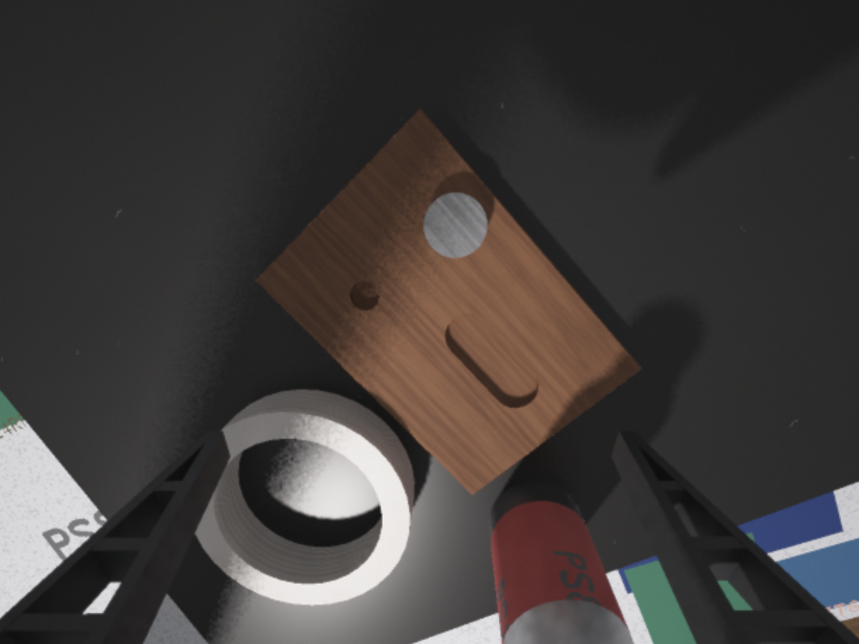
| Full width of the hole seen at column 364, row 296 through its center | 1.2 centimeters |
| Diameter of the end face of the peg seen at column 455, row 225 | 2.4 centimeters |
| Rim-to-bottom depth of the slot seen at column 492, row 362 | 0.4 centimeters |
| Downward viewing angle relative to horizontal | 75° |
